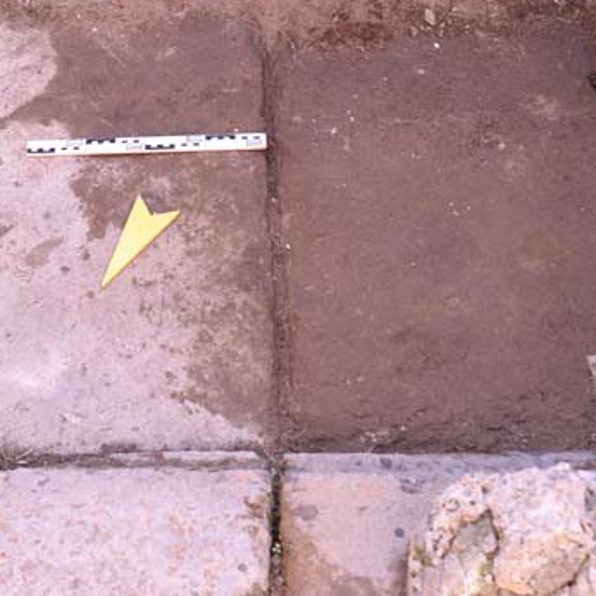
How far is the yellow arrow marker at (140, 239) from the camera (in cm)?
374.0
